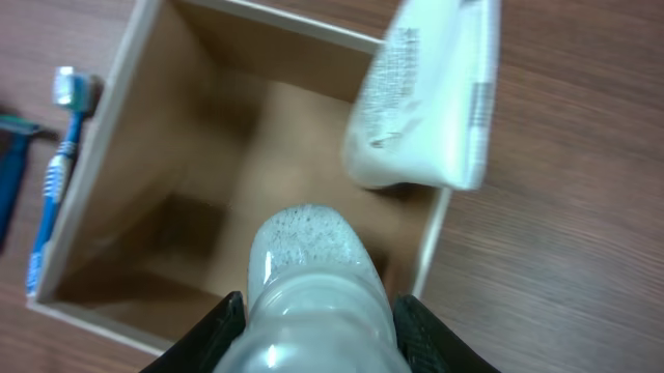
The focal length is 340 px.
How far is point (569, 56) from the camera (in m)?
0.28
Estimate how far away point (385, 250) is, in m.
0.26
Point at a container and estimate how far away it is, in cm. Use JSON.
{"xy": [213, 145], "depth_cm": 27.7}
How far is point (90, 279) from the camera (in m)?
0.20
